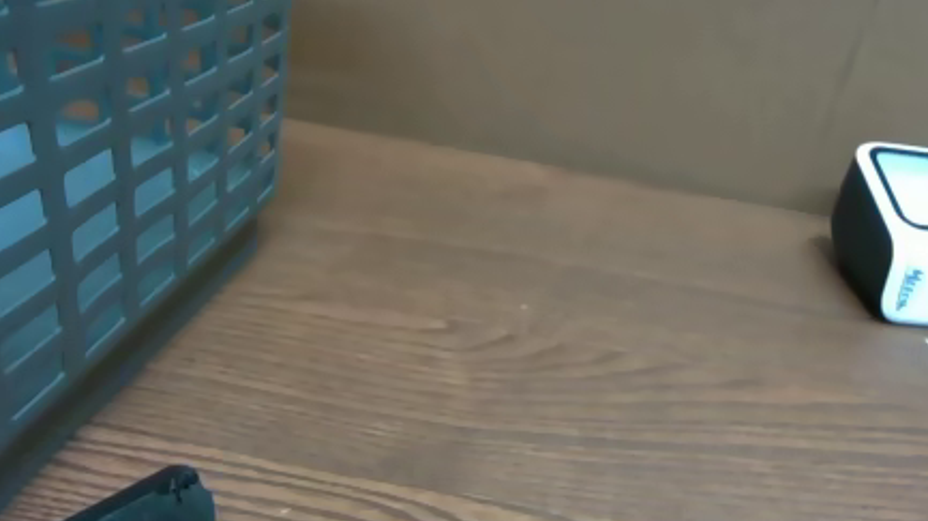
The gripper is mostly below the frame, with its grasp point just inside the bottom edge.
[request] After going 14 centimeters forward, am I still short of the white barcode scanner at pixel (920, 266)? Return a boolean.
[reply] true
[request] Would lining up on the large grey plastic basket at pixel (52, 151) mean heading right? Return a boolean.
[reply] false
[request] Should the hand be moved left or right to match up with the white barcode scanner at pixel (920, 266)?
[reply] I'd say right.
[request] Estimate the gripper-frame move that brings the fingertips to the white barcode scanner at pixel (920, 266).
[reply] It's 233 millimeters right, 135 millimeters down and 340 millimeters forward in the gripper's frame.
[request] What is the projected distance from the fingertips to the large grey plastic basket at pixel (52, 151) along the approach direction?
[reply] 144 millimeters or so.
